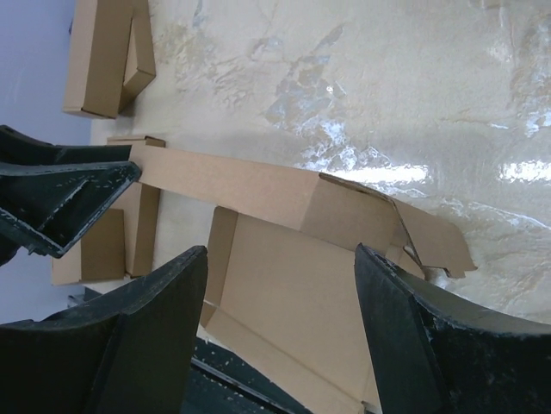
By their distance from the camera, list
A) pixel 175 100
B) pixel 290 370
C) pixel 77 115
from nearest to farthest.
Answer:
pixel 290 370 < pixel 175 100 < pixel 77 115

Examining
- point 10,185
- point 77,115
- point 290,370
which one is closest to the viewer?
point 10,185

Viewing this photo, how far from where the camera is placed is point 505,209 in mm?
223

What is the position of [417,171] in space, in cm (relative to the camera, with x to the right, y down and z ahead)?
(10.5, -3.2, 26.1)

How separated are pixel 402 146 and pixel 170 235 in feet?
1.100

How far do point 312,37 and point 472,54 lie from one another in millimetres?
152

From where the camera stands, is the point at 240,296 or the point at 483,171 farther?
the point at 240,296

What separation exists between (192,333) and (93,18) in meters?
0.535

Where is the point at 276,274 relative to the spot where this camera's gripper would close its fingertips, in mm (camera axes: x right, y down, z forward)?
(-4, 46, 196)

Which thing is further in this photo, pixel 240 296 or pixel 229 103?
pixel 229 103

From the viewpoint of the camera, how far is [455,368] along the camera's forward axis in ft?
0.204

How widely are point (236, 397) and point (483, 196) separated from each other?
321 millimetres

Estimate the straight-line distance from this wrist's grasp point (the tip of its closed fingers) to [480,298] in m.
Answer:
0.165

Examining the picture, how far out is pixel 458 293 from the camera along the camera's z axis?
23.9cm

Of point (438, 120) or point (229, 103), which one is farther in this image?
point (229, 103)

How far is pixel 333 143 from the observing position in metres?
0.311

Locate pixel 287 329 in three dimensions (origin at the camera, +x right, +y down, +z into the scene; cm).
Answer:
(0.6, 11.5, 33.3)

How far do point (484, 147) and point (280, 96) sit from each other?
203mm

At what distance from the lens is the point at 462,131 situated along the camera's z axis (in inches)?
9.52

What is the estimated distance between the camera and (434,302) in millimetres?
84

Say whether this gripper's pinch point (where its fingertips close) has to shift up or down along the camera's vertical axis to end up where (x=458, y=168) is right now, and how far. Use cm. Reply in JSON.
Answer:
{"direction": "up", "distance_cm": 4.9}

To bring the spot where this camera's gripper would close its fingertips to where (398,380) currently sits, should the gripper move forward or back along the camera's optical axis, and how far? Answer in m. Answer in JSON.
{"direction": "back", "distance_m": 0.056}

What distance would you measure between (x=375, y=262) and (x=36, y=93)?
74.7cm

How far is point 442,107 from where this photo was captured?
0.251 m

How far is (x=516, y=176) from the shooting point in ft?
0.722

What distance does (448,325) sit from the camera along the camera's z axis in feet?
0.214

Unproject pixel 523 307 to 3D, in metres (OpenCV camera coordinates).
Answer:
(0.155, 0.061, 0.215)
